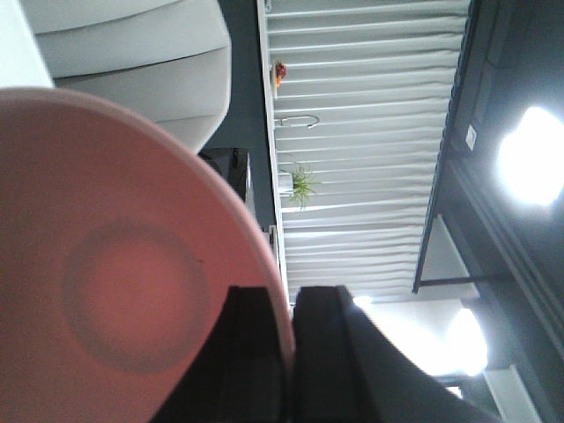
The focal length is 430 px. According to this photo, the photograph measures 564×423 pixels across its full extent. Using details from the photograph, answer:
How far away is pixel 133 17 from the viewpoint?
0.90 meters

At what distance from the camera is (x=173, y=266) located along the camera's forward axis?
16.5 centimetres

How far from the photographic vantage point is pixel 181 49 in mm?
997

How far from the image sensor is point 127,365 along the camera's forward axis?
16.6 cm

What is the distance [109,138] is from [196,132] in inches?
37.48

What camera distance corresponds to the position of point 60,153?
141mm

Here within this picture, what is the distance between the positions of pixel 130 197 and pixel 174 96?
935 millimetres

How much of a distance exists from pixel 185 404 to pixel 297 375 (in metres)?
0.02

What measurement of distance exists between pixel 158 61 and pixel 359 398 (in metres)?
1.03

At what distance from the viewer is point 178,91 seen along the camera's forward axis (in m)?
1.03

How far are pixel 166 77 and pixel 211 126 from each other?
0.15 meters

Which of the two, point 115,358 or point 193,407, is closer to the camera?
point 193,407

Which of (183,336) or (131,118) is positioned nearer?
(131,118)

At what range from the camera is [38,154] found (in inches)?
5.53

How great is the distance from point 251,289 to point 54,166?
8.3 centimetres

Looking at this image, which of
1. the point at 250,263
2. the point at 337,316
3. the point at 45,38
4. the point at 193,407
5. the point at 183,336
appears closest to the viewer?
the point at 193,407

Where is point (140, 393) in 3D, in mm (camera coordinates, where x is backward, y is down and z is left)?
(-161, 71, 51)

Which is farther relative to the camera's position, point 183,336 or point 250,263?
point 183,336

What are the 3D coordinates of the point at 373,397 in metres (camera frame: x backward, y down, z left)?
(-0.073, 0.033, -0.016)

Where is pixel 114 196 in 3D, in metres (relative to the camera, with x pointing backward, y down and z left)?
(-0.157, -0.002, 0.059)

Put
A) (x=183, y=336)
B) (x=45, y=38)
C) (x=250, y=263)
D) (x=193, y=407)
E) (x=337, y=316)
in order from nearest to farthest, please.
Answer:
(x=193, y=407), (x=337, y=316), (x=250, y=263), (x=183, y=336), (x=45, y=38)

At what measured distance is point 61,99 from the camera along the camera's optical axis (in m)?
0.12

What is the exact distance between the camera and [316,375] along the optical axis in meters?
0.08
